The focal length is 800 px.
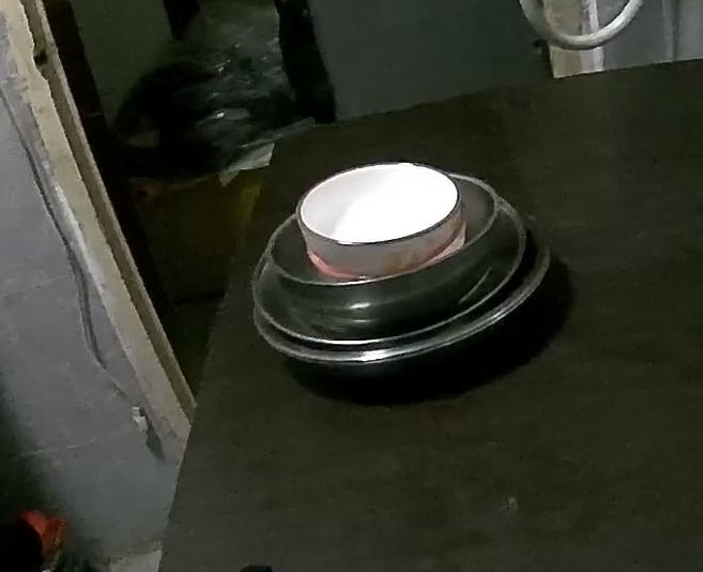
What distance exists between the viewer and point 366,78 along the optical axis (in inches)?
53.72

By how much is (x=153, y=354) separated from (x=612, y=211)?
2.930 feet

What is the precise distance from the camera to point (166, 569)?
0.335 m

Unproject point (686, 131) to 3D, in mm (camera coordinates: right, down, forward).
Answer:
(260, -129, 587)

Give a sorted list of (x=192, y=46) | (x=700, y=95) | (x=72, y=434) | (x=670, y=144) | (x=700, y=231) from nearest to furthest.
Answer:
(x=700, y=231) < (x=670, y=144) < (x=700, y=95) < (x=72, y=434) < (x=192, y=46)

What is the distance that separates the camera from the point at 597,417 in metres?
0.339

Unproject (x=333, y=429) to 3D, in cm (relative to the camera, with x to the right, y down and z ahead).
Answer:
(-1.0, 6.9, 38.6)

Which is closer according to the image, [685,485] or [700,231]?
[685,485]

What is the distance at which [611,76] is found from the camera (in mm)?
741

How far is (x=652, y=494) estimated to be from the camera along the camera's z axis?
0.291 meters

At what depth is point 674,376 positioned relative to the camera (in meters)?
0.347

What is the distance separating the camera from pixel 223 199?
1.957 m

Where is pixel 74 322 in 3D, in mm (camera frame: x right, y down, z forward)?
(-435, 46, 1191)

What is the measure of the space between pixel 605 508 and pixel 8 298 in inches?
42.88

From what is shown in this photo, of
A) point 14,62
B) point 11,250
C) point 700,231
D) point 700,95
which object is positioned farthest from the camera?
point 11,250

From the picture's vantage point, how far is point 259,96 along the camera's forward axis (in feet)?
6.134

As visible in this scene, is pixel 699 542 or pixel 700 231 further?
pixel 700 231

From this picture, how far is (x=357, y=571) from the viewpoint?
0.304 m

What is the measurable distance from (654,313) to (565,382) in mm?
71

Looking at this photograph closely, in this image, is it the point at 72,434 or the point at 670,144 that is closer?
the point at 670,144

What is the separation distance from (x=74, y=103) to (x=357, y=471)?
92.6 cm

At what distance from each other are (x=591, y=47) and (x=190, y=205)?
127.6cm

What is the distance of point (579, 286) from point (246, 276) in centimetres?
23.4
